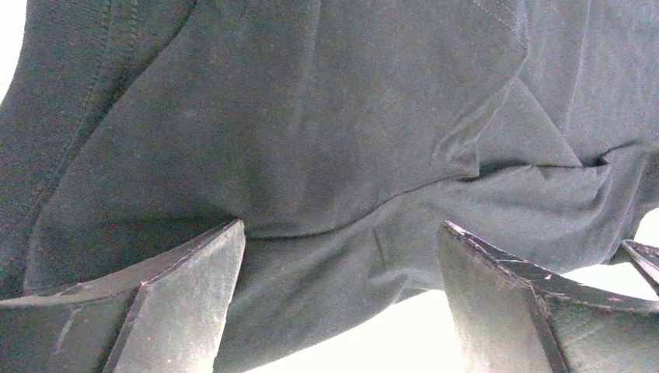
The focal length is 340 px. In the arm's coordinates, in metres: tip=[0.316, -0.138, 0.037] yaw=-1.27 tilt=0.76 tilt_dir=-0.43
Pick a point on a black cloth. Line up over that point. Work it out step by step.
Black cloth: pixel (344, 122)
Where the gripper would land: (317, 217)
Gap right in the picture ≈ 0.016 m
Gap up in the picture ≈ 0.044 m
Picture right, in the arm's axes = (cos(yaw), sin(yaw)) = (cos(-1.27), sin(-1.27)) = (0.296, -0.955)
Picture up, in the arm's axes = (-sin(yaw), cos(yaw)) = (0.955, 0.296)
Move = gap right × picture right + gap up × picture up = 0.016 × (0.296, -0.955) + 0.044 × (0.955, 0.296) = (0.047, -0.002) m
Target = tip + move = (0.316, -0.138) + (0.047, -0.002) = (0.363, -0.140) m
Length of the move = √(0.047² + (-0.002)²) = 0.047 m
Lined up already (within 0.02 m)? 0.047 ≥ 0.02, so no
